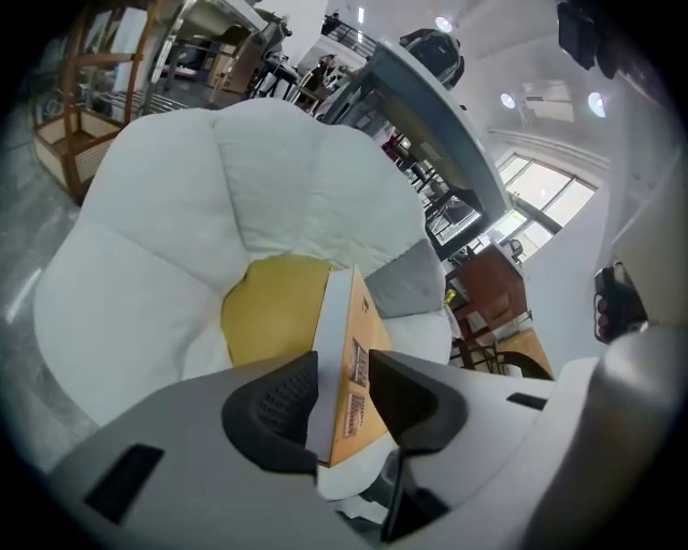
Q1. How far back from the lens is the spot at (333, 157) (centimeters)? Return JSON.
A1. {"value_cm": 34.3}

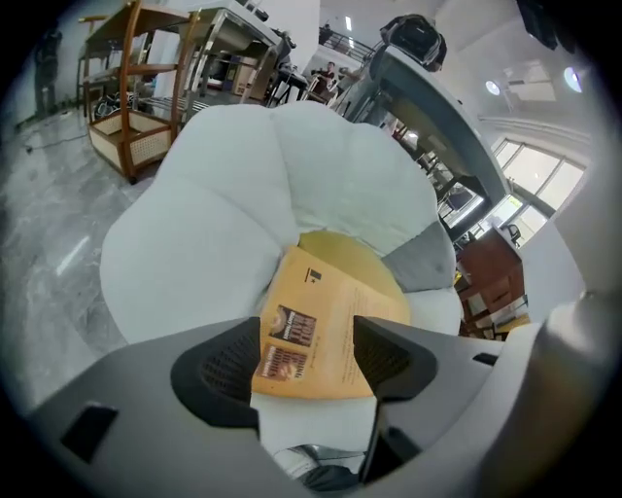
Q2. How far back from the lens is the spot at (244, 222) (centimeters)? Return JSON.
A2. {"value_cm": 16.2}

